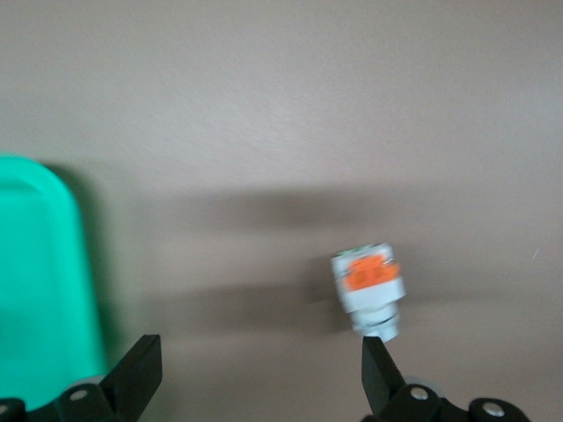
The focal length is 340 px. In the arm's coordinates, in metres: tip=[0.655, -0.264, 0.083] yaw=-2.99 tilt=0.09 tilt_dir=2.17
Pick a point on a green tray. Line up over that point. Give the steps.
Green tray: at (51, 347)
Going straight down, the gripper lands at: (265, 277)
Error right in the image: about -0.160 m
Error up in the image: about -0.048 m
Image right, in the arm's axes = (cos(yaw), sin(yaw)) = (cos(-2.99), sin(-2.99)) = (-0.989, -0.151)
Image up, in the arm's axes = (-sin(yaw), cos(yaw)) = (0.151, -0.989)
Move = error right * image right + error up * image up = -0.160 * (-0.989, -0.151) + (-0.048) * (0.151, -0.989) = (0.151, 0.072) m
Goal = tip + move = (0.655, -0.264) + (0.151, 0.072) = (0.806, -0.192) m
Length of the move = sqrt(0.151^2 + 0.072^2) = 0.167 m
Lined up before moving (within 0.02 m)? 0.167 >= 0.02, so no
